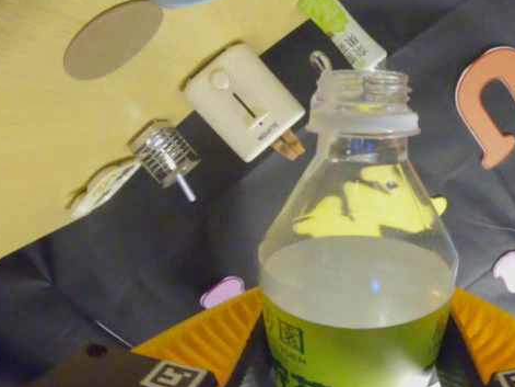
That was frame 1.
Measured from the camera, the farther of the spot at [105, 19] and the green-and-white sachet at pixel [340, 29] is the green-and-white sachet at pixel [340, 29].
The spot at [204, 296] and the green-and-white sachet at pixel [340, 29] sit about 0.849 m from each other.
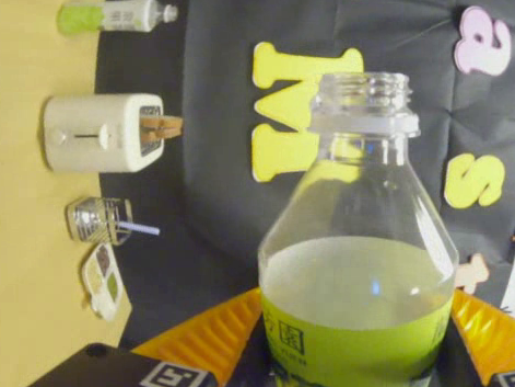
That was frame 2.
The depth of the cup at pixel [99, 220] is 0.600 m.
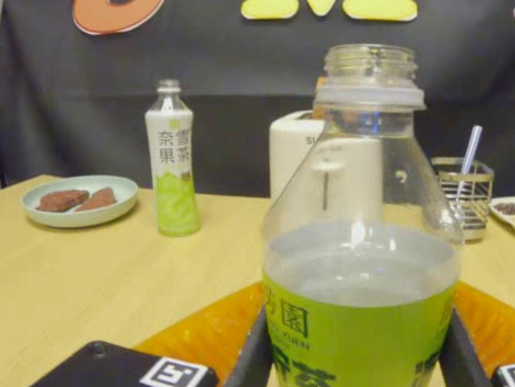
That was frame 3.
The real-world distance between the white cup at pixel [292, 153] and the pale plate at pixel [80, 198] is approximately 0.413 m.
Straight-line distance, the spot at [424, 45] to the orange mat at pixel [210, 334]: 0.635 m.
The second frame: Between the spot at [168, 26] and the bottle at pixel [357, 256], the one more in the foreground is the bottle at pixel [357, 256].
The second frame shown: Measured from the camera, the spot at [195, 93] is 0.763 m away.
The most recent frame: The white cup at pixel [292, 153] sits 0.342 m from the camera.
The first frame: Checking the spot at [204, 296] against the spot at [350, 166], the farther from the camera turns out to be the spot at [204, 296].
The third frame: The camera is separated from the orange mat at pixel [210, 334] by 0.111 m.
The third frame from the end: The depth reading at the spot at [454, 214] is 0.847 m.
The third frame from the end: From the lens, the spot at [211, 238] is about 0.909 m away.
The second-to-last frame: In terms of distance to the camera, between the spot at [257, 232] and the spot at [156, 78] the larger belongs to the spot at [257, 232].
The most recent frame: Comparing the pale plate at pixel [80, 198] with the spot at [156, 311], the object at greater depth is the pale plate at pixel [80, 198].
